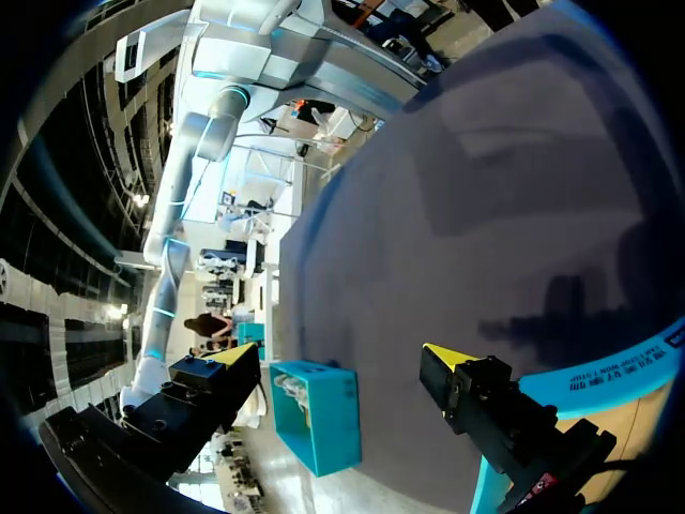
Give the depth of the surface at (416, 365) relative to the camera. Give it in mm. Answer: About 388 millimeters.
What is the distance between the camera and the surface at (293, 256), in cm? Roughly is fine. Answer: 104 centimeters or so.
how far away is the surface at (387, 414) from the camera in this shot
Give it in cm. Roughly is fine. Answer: 42 centimeters.
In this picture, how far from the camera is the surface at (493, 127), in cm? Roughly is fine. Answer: Its depth is about 28 centimeters.
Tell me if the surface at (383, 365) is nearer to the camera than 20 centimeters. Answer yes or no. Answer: No.
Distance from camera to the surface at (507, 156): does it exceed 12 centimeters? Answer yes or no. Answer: Yes.
